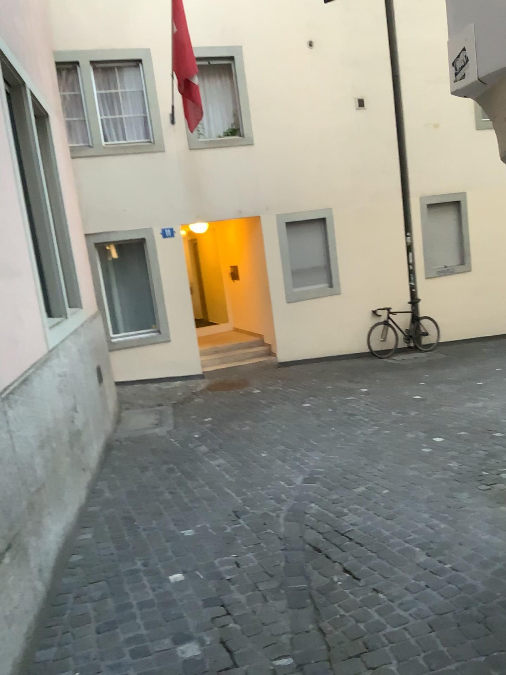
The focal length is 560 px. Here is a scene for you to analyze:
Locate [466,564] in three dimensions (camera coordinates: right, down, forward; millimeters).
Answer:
(1071, 1168, 2811)

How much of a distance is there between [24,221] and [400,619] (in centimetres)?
341

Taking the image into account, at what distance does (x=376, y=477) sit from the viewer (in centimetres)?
425

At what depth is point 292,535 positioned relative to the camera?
11.3 feet

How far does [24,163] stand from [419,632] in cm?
459

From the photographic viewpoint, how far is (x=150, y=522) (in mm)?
3844

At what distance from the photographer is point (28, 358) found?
3.40 meters

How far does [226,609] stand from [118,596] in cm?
60

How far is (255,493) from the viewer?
421 centimetres

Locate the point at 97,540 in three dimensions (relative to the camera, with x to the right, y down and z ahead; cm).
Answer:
(-99, 135, 361)

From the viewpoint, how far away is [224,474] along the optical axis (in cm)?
468

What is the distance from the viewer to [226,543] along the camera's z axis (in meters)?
3.43

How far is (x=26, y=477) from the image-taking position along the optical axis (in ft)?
9.73

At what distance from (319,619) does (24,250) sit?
9.40 feet

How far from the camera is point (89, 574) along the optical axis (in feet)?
10.4

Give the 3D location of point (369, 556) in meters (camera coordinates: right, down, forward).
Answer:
(0.63, 1.23, 3.05)
